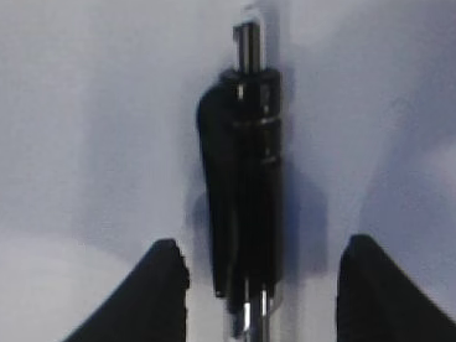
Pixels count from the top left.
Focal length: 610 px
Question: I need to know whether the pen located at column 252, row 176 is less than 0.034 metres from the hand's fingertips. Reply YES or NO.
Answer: YES.

